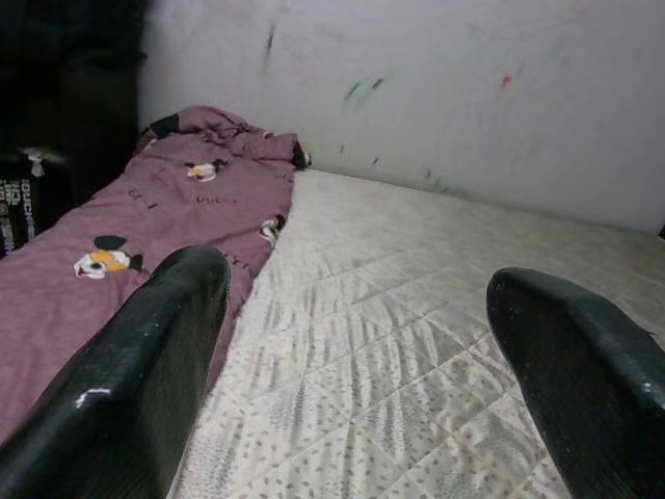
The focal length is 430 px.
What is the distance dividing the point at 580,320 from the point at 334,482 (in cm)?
46.7

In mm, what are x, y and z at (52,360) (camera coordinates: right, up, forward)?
(-340, -134, 507)

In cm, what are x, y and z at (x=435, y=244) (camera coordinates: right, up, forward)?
(25.3, 1.1, 104.0)

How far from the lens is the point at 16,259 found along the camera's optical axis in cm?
67.9

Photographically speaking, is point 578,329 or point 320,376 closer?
point 578,329

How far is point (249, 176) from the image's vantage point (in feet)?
3.59

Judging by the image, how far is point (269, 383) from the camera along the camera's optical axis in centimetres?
57.1

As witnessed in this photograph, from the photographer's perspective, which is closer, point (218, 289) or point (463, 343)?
point (218, 289)

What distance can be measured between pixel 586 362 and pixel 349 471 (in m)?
0.48

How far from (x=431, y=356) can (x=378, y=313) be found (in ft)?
0.40

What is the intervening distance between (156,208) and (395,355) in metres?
0.57

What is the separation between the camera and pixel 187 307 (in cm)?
7.4

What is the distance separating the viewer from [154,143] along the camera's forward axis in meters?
1.17

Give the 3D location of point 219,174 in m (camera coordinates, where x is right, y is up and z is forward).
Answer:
(-0.288, 0.190, 1.065)

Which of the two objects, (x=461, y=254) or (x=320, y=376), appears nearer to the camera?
(x=320, y=376)

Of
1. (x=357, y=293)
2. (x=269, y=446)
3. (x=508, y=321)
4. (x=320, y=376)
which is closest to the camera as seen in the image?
(x=508, y=321)

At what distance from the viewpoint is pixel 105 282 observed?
0.66 metres

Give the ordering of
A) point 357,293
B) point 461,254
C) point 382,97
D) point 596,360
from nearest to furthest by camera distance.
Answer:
point 596,360 < point 357,293 < point 461,254 < point 382,97

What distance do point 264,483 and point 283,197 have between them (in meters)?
0.71

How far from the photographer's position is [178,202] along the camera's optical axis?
2.989 feet

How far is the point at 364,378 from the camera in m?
0.61

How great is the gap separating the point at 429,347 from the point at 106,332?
0.68m

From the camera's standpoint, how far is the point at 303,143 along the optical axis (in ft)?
4.41
